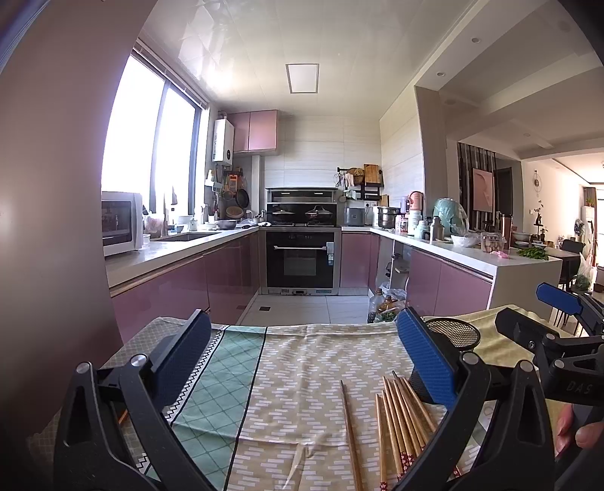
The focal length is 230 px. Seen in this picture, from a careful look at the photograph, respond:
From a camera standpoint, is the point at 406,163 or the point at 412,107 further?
the point at 406,163

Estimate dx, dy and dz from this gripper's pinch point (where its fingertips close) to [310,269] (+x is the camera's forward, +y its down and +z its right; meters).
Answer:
(2.459, 0.241, 0.072)

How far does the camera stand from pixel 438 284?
106.7 cm

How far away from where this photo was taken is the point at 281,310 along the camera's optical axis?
2.22m

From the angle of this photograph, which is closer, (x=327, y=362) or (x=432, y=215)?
(x=327, y=362)

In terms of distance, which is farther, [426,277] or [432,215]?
[432,215]

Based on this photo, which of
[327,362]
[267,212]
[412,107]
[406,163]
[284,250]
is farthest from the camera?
[267,212]

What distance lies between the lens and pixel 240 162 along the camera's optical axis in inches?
114.56

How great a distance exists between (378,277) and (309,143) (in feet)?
6.34

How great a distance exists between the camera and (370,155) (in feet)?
9.58

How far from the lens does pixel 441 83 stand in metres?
1.47

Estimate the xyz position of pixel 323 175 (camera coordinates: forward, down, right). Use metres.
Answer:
(2.964, -0.915, 0.258)

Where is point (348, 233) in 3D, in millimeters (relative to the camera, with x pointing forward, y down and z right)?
(2504, -125, 493)

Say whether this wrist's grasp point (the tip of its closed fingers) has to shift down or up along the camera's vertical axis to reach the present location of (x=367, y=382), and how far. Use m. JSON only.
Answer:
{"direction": "down", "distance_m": 0.168}

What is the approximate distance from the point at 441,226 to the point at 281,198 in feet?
6.70

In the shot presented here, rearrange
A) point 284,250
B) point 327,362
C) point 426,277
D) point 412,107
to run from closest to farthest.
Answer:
point 327,362
point 426,277
point 412,107
point 284,250

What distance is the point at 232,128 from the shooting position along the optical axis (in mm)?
2554

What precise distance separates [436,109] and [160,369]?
245.1 cm

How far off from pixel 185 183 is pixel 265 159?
1.18 m

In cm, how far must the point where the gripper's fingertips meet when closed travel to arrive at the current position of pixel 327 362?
27.2

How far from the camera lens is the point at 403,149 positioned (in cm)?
216.7

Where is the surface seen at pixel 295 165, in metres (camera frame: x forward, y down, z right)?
(2.959, -1.050, -0.105)

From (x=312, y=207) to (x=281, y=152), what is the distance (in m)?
0.90

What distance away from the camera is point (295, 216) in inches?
106.54

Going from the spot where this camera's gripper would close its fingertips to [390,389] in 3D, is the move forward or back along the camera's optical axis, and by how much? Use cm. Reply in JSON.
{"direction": "forward", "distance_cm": 13.4}

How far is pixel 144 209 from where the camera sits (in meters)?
1.28

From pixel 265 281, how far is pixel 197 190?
1271 mm
